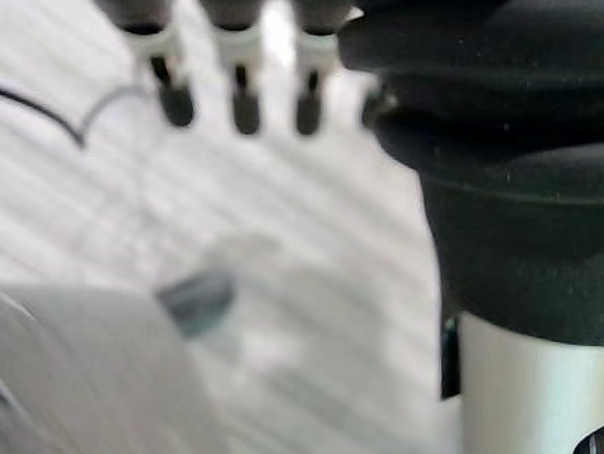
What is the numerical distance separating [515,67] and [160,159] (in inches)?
21.49

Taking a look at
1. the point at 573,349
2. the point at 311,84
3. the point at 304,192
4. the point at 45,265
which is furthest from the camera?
the point at 304,192

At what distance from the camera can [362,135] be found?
667 mm

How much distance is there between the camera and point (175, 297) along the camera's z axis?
524 mm

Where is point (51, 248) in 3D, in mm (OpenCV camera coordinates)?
(-302, 26, 483)

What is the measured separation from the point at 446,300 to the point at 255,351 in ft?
1.625

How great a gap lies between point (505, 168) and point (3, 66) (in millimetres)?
633

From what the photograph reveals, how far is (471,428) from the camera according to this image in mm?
90

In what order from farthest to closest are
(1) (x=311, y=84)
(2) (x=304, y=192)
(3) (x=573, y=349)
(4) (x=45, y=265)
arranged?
1. (2) (x=304, y=192)
2. (4) (x=45, y=265)
3. (1) (x=311, y=84)
4. (3) (x=573, y=349)

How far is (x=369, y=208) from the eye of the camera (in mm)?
646

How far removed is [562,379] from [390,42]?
61mm

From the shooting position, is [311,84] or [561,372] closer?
[561,372]

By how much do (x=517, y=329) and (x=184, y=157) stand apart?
21.18 inches

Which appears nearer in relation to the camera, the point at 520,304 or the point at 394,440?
the point at 520,304

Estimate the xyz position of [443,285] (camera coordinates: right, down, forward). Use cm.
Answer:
(2.7, 1.1, 8.5)

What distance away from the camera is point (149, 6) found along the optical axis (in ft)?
0.324

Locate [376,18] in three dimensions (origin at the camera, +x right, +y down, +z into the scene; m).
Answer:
(0.011, -0.032, 0.065)

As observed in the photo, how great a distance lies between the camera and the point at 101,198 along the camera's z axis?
51.5 cm

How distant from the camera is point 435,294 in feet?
2.148

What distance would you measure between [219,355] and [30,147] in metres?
0.353

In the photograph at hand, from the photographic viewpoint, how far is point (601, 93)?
5.5 cm

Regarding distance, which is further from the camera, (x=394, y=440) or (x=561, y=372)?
(x=394, y=440)

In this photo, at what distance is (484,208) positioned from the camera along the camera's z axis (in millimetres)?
69
